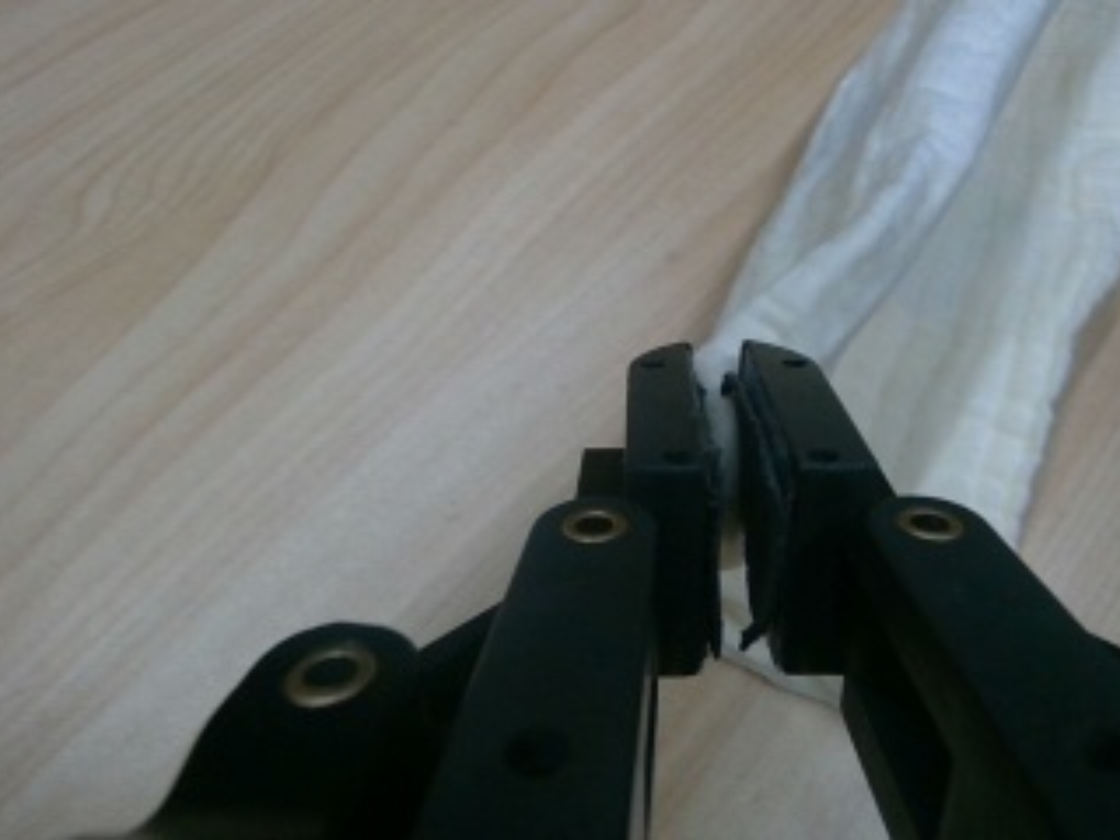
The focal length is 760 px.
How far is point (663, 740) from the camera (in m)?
0.140
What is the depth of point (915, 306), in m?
0.188
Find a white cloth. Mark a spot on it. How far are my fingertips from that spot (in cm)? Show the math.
Where the fingertips would meet: pixel (729, 433), depth ≈ 11.2 cm
White cloth: pixel (936, 257), depth ≈ 19.5 cm
Ahead = object depth - fingertip depth = 19.5 - 11.2 = 8.3 cm
Right of the fingertips ≈ 6.1 cm
Down from the fingertips ≈ -4.4 cm
Distance = √(ahead² + right² + down²) = √(8.3² + 6.1² + (-4.4)²) = 11.2 cm
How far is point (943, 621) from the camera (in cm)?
6.1
